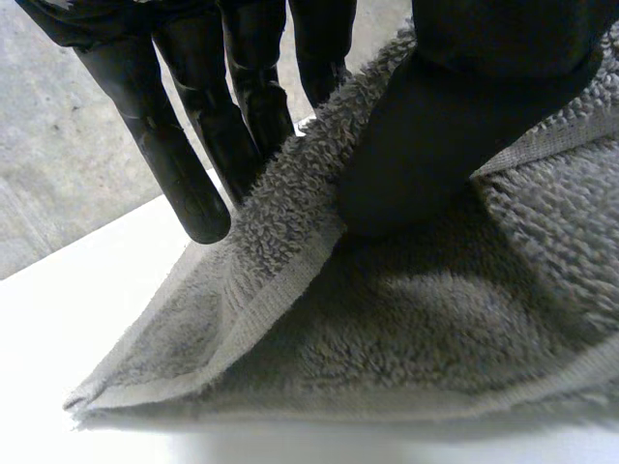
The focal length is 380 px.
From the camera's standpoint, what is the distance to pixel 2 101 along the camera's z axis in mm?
493

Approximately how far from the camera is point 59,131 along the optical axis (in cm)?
53.7

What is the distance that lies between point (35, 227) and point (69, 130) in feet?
0.480

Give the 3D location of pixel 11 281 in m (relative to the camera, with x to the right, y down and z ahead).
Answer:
(-0.352, 0.055, 0.442)

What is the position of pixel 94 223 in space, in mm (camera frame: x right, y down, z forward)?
(-327, -17, 571)

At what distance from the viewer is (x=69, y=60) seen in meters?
0.542

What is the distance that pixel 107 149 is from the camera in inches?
22.87

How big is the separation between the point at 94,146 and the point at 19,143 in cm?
9.1

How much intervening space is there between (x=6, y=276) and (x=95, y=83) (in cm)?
30.2

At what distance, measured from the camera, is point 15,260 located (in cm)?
50.6

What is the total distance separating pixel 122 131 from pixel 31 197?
16.1cm

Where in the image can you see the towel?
(435, 319)

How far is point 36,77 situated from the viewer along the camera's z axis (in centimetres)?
51.7

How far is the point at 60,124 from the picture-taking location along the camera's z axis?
21.17 inches

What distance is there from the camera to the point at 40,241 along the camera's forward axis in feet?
1.720
